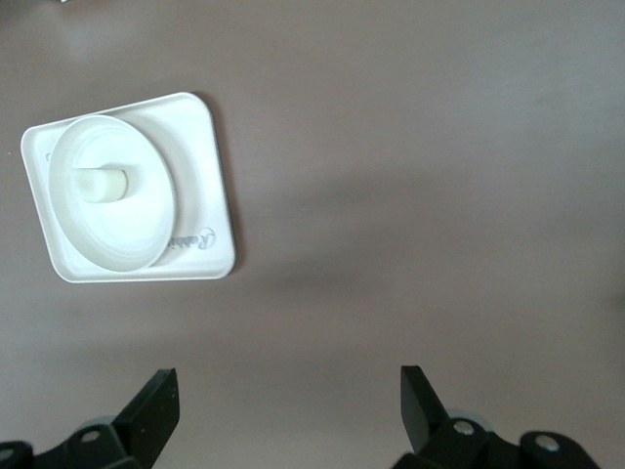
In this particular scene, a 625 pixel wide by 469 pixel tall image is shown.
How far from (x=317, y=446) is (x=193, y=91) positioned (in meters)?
0.460

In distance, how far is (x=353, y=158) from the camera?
38.7 centimetres

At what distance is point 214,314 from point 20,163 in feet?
1.183

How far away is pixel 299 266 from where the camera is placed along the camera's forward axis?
1.424ft

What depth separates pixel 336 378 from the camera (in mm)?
452

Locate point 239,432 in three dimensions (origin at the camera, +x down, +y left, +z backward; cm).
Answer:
(27.1, 10.4, -51.9)

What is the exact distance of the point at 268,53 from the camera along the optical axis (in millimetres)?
390

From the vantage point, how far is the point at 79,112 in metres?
0.484

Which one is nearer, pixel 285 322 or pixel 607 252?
pixel 607 252

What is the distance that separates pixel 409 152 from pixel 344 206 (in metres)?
0.086

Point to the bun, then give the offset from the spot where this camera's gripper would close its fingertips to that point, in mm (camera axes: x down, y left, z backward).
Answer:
(103,183), offset (-123, 242, -284)

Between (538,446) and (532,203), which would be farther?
(532,203)

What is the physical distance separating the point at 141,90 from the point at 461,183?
0.379 m

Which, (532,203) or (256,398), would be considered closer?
(532,203)

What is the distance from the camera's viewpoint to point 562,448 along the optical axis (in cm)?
9.1

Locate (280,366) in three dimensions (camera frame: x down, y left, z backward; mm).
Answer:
(164, 43, -474)

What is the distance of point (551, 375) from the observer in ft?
1.227

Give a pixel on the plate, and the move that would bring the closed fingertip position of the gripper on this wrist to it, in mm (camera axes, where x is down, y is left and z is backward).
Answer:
(137, 230), offset (-68, 220, -326)

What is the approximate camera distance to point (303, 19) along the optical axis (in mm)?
372
